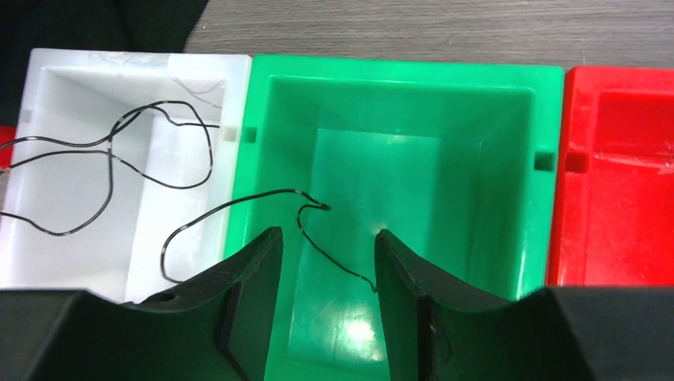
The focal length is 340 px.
Operator: Is the white bin at <87, 86> leftward or rightward of the gripper?
Robot: left
Operator: Is the green bin at <415, 142> leftward or rightward of the gripper?
Robot: right
Operator: Looking down the gripper's axis, how far ahead of the tips is the green bin at <415, 142>, in cm? Leave out the unit.
Robot: 7.1
Operator: how far ahead along the gripper direction is the white bin at <87, 86>
(Unit: cm) Leave out the unit.
Robot: 7.3
